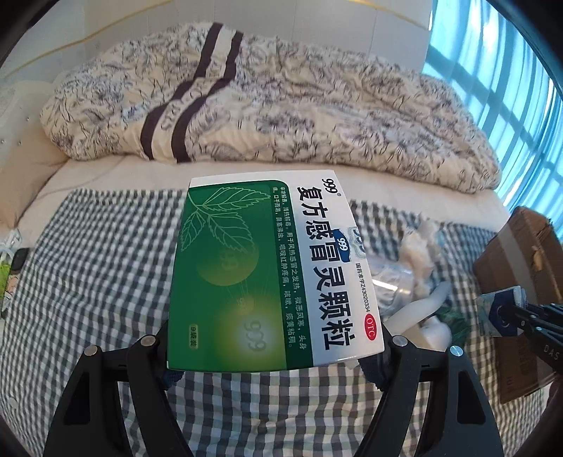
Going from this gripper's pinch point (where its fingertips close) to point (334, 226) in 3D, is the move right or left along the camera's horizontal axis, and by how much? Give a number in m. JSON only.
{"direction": "right", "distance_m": 0.025}

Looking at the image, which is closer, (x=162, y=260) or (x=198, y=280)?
(x=198, y=280)

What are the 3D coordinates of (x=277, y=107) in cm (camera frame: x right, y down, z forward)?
(1.1, -31.2, 43.6)

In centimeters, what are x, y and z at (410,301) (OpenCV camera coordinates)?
(16.3, 7.2, 21.3)

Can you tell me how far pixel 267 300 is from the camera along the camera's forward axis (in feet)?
0.23

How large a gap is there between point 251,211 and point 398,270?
200 mm

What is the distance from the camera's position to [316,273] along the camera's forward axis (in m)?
0.07

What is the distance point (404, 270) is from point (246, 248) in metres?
0.21

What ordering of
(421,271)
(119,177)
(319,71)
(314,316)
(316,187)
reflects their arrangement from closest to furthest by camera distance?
(314,316) < (316,187) < (421,271) < (119,177) < (319,71)

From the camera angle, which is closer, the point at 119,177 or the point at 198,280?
the point at 198,280

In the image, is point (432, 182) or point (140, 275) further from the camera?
point (432, 182)

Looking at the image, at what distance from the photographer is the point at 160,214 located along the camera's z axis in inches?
11.98

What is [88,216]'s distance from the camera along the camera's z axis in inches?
11.58

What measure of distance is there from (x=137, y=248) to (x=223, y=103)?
38.2 centimetres

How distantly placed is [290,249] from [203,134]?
15.51 inches

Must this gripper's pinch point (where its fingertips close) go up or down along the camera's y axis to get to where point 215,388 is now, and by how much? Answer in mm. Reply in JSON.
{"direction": "down", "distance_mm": 104}

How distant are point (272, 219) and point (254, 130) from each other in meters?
0.35

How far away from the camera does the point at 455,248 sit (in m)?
0.28

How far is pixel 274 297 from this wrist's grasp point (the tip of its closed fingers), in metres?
0.06

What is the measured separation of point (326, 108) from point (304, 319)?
19.29 inches

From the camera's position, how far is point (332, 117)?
1.258 ft

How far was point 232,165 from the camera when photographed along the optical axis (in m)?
0.40

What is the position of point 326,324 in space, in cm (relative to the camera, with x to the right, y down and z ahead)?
(1.7, 2.7, 6.6)

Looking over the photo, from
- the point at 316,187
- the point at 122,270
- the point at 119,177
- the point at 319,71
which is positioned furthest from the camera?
the point at 319,71

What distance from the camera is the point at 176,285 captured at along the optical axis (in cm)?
7.2

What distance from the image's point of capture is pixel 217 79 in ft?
1.62

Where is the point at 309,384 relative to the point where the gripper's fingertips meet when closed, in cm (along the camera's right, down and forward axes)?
(3.5, 10.0, 4.0)
